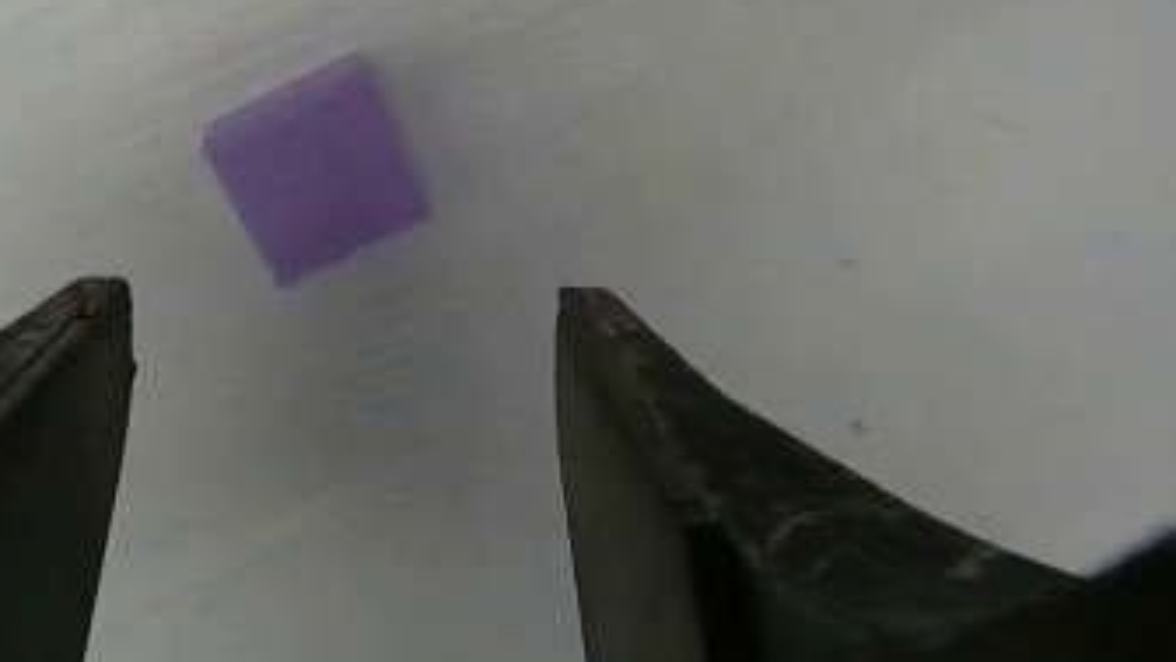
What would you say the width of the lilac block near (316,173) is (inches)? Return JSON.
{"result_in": 1.2}
